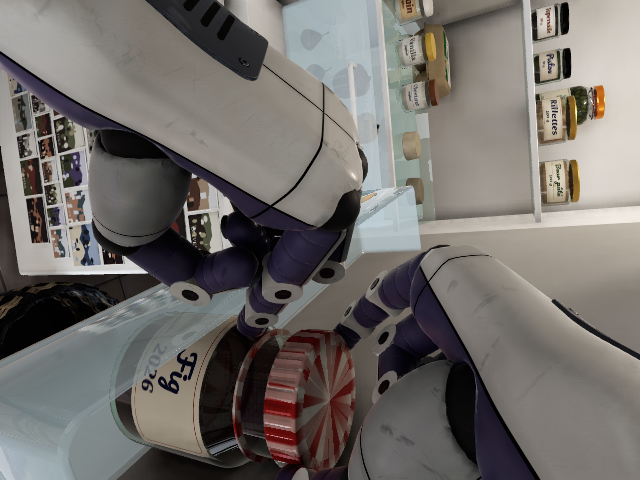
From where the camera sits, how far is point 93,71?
89 mm

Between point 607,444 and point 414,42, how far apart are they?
85.1cm

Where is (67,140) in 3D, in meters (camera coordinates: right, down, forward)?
(-0.584, -0.230, 0.917)

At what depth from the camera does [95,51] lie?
8.7 centimetres

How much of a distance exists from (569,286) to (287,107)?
0.310 meters

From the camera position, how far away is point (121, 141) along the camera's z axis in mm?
103

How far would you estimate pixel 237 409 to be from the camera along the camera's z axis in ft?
0.550

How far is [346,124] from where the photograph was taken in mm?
134

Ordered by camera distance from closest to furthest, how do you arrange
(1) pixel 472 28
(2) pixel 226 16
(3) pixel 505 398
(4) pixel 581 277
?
1. (3) pixel 505 398
2. (2) pixel 226 16
3. (4) pixel 581 277
4. (1) pixel 472 28

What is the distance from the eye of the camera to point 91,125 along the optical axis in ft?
0.329

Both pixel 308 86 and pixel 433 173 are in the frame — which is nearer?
pixel 308 86

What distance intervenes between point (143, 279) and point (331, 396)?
1.466 metres

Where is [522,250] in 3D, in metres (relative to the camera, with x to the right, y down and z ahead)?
(0.218, 0.011, 0.427)

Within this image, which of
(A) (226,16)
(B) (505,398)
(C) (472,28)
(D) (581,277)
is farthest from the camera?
(C) (472,28)

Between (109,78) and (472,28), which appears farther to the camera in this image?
(472,28)

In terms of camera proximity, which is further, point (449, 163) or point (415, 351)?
point (449, 163)

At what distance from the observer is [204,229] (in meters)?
0.757

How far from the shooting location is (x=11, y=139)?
1.026 metres

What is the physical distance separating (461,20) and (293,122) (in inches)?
43.61

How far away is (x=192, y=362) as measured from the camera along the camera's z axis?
17.8 cm

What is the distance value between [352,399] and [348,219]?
120mm

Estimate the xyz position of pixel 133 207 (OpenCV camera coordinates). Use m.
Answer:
(-0.052, -0.009, 0.111)

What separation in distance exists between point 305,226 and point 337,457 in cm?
12.4
